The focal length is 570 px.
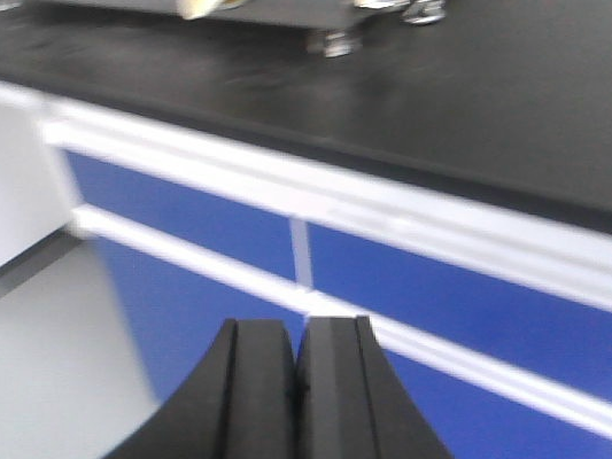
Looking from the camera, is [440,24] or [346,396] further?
[440,24]

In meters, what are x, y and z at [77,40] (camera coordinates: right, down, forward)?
(-0.309, -0.256, 0.760)

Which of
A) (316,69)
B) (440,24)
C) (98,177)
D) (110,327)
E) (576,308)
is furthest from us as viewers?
(110,327)

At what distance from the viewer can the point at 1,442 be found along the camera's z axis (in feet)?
3.766

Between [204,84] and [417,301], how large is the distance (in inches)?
12.68

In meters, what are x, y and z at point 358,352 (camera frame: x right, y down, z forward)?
(0.010, 0.022, 0.104)

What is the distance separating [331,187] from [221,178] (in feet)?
0.495

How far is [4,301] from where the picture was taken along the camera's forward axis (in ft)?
4.891

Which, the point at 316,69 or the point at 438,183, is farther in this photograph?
the point at 316,69

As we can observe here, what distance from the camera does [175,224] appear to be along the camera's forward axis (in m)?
0.742

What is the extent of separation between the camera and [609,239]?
1.367 feet

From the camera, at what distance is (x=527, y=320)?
51.7cm

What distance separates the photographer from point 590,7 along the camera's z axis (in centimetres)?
69.8

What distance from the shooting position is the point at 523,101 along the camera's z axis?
511mm

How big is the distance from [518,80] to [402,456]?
0.531m

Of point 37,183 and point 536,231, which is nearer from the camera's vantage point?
point 536,231

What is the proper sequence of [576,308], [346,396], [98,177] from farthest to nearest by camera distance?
[98,177]
[576,308]
[346,396]

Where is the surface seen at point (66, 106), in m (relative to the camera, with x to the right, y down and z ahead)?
(-0.303, -0.156, 0.710)

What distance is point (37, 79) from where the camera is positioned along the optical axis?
68.5cm

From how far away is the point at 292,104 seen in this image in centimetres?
55.3

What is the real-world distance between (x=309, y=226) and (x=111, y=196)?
0.334 m

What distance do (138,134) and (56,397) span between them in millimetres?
808

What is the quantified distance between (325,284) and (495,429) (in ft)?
0.774
